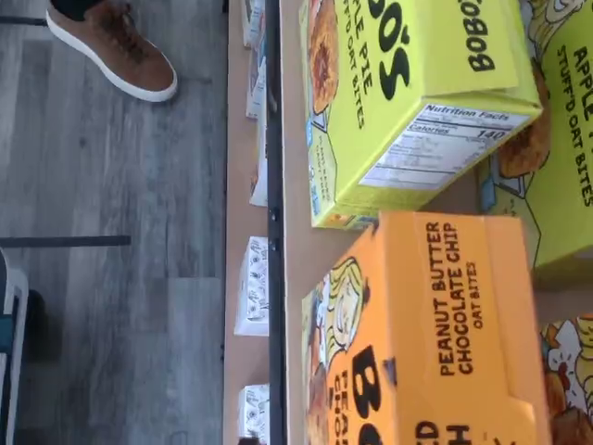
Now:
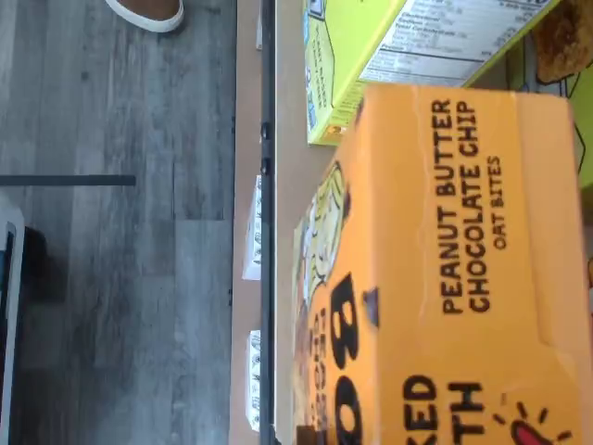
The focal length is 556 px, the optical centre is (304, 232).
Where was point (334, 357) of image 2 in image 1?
[356, 409]
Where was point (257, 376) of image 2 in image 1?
[253, 431]
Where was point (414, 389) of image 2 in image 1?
[423, 431]
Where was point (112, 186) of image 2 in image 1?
[108, 247]
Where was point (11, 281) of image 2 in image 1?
[16, 342]
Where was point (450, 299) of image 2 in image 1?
[446, 365]
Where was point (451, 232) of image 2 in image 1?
[444, 316]
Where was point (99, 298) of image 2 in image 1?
[94, 356]
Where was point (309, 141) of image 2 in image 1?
[312, 224]
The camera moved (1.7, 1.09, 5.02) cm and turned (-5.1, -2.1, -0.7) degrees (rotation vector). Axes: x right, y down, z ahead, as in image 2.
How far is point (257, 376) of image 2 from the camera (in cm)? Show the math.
Same point in image 1: (253, 431)
Lens distortion: small
Without the rotation = (253, 431) rotated by (5.1, 2.1, 0.7) degrees = (273, 376)
Disparity in x = 273 - 257 = 16 px
Pixels from centre = 273 - 304 = -31 px
Depth = (focal length · move right - pixels from centre · move ahead) / disparity = (556 · 1.7 - (-31) · 5.02) / 16 = (945.2 - (-155.62)) / 16 = 1100.82 / 16 = 68.8 cm
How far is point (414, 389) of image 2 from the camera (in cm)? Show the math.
Same point in image 1: (423, 431)
Lens distortion: small
Without the rotation = (423, 431) rotated by (5.1, 2.1, 0.7) degrees = (439, 380)
Disparity in x = 439 - 414 = 25 px
Pixels from centre = 439 - 304 = 135 px
Depth = (focal length · move right - pixels from centre · move ahead) / disparity = (556 · 1.7 - 135 · 5.02) / 25 = (945.2 - 677.7) / 25 = 267.5 / 25 = 10.7 cm
